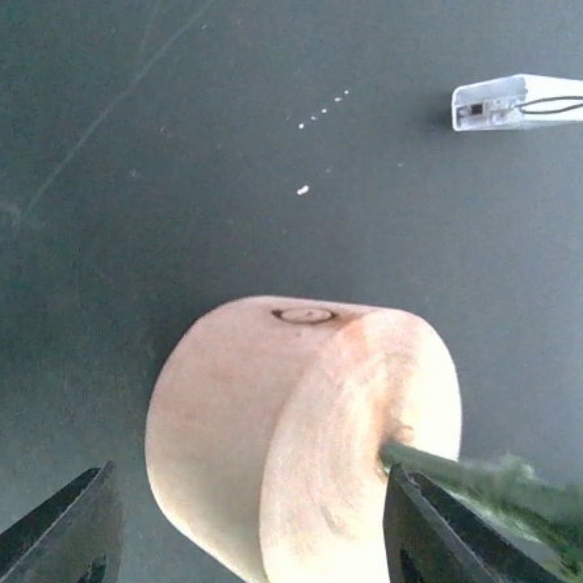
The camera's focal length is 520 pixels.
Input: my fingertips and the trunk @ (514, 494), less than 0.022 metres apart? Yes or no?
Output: No
